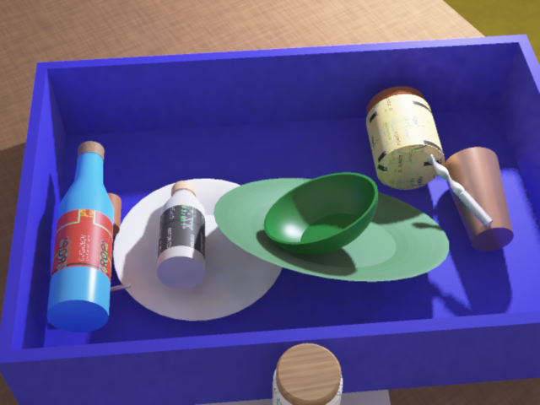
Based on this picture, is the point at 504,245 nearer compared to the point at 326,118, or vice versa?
the point at 504,245

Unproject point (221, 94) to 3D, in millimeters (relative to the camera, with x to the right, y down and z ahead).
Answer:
(-61, -136, 1027)

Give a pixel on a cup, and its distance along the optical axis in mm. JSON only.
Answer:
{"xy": [485, 192], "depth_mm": 924}

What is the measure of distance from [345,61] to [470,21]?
130.4 centimetres

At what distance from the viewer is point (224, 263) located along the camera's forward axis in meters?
0.933

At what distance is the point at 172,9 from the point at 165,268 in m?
0.515

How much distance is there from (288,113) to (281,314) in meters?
0.293

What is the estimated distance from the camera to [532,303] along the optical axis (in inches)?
35.59

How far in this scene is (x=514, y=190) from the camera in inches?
39.53

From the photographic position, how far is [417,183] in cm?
99.0

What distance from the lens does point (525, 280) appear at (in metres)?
0.923

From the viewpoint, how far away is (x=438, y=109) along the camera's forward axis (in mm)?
1081

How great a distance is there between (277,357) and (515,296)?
1.008ft

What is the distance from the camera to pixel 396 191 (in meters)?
1.003

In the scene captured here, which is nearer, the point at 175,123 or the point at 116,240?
the point at 116,240

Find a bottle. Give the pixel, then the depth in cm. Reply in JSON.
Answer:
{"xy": [181, 239], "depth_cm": 87.0}

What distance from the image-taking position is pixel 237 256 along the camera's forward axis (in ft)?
3.078

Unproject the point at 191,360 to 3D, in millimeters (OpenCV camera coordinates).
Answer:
(-73, 148, 758)

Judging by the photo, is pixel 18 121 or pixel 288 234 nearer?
pixel 288 234
